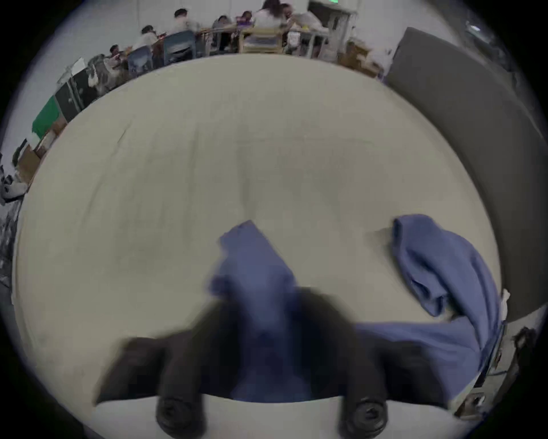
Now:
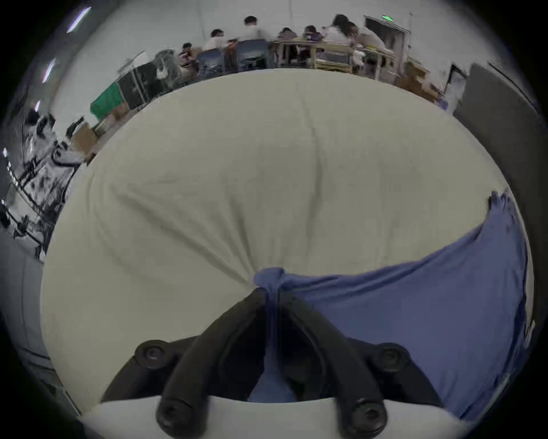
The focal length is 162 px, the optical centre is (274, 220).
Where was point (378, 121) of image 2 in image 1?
[209, 95]
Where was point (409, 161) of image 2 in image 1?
[205, 133]
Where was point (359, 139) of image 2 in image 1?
[153, 131]
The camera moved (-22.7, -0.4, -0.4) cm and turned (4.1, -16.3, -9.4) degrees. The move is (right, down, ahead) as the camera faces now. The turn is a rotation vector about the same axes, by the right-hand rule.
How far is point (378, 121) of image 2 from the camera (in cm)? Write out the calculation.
Same point in image 1: (209, 95)
Lens distortion: too large to triangulate
Depth by eye ≈ 25.1 cm
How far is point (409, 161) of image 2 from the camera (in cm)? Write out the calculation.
Same point in image 1: (205, 133)
Lens distortion: too large to triangulate
Depth by eye ≈ 18.6 cm
